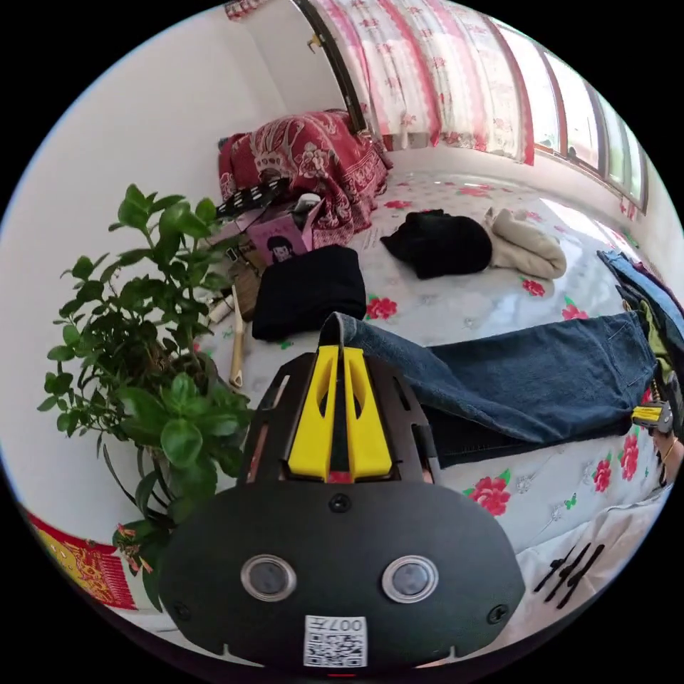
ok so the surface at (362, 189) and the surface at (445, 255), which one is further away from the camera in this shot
The surface at (362, 189).
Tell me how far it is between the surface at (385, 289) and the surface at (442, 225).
24.1 centimeters
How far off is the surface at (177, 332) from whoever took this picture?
Around 24.8 centimeters.
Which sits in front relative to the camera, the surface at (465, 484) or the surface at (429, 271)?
The surface at (465, 484) is closer to the camera.
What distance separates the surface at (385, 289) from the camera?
Its depth is about 52.4 centimeters.
